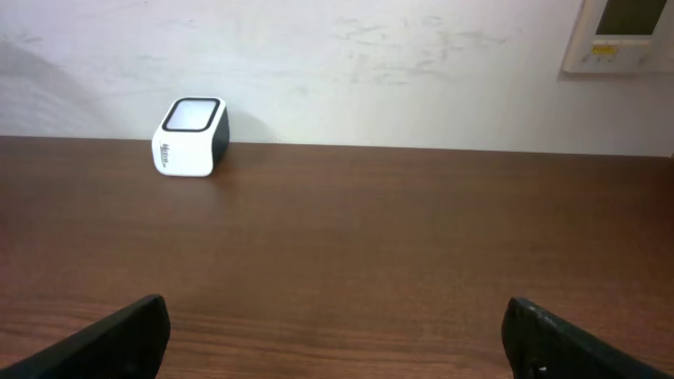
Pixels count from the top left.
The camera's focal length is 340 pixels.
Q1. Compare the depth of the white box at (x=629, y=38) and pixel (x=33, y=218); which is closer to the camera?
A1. pixel (x=33, y=218)

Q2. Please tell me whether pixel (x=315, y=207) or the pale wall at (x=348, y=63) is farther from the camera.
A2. pale wall at (x=348, y=63)

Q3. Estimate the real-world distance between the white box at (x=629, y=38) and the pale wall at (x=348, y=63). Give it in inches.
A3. 17.1

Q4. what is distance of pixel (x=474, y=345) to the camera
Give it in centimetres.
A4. 27.8

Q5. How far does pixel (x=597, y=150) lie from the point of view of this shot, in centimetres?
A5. 62.2

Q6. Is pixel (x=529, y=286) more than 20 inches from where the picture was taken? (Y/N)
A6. N

